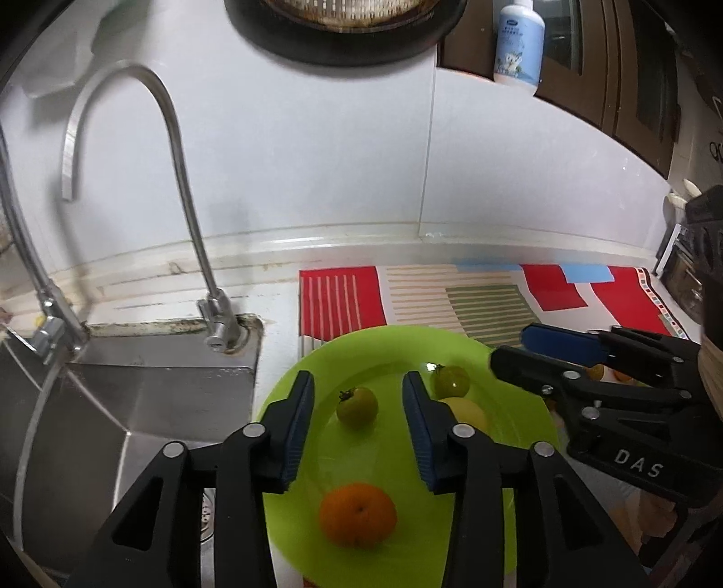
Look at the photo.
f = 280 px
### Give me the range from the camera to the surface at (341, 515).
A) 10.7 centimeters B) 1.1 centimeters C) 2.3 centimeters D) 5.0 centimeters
A

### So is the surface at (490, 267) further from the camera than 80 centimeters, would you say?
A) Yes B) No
B

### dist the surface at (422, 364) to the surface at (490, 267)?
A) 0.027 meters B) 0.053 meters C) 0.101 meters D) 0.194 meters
D

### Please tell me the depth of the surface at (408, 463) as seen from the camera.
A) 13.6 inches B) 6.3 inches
B

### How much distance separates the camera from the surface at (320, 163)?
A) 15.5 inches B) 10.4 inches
B

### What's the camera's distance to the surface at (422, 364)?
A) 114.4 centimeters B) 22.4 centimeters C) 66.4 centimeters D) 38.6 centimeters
B

